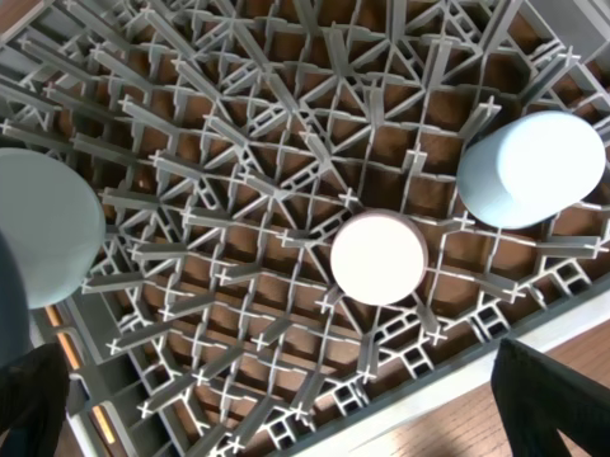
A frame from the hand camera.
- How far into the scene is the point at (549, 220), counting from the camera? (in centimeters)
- Close to 33.0 cm.
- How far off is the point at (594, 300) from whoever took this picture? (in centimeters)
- Close to 30.9 cm.
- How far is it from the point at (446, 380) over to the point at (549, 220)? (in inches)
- The distance is about 5.8 in.
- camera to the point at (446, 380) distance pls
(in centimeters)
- Estimated at 32.7 cm.
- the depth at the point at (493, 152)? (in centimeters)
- The point at (493, 152) sits about 25.7 cm away.
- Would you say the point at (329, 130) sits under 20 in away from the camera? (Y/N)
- Y.
